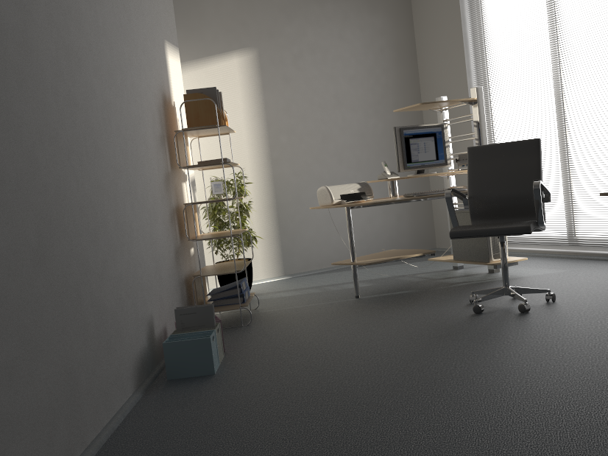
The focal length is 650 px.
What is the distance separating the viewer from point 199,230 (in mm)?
5374

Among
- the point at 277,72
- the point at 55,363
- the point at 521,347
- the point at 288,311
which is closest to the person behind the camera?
the point at 55,363

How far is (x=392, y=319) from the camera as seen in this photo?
415 cm

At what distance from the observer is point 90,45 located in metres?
3.05

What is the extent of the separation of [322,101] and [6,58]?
193 inches

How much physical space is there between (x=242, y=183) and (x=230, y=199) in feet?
6.57

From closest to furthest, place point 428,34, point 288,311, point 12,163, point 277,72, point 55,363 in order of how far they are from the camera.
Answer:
point 12,163 < point 55,363 < point 288,311 < point 277,72 < point 428,34

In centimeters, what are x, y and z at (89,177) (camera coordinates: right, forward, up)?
(-92, 283, 22)

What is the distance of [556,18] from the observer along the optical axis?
18.6 ft

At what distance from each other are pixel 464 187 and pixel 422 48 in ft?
8.81

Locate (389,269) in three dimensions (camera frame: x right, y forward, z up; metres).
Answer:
(0.85, 6.43, -0.41)

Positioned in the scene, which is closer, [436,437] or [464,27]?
[436,437]

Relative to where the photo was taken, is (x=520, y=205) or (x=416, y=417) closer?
(x=416, y=417)

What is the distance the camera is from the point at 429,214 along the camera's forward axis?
7.47m

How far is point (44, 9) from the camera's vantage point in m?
2.54

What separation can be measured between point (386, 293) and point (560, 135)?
91.3 inches

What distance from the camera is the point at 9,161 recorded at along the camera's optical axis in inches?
82.3

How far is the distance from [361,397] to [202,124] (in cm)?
254

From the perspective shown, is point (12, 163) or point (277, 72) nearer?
point (12, 163)

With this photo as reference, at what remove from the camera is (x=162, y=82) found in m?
4.56

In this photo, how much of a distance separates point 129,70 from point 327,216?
3496mm

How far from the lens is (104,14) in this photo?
335 cm

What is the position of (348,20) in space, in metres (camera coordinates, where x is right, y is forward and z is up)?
(0.48, 6.98, 2.23)
